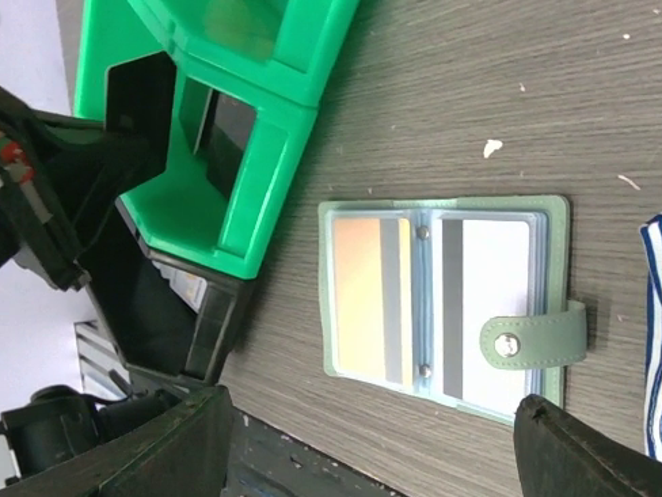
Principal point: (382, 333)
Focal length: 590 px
Relative to the camera, where is the tan-gold credit card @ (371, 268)? Axes are x right, y down, z forward; units are millimetres.
Answer:
(-6, -34, 305)
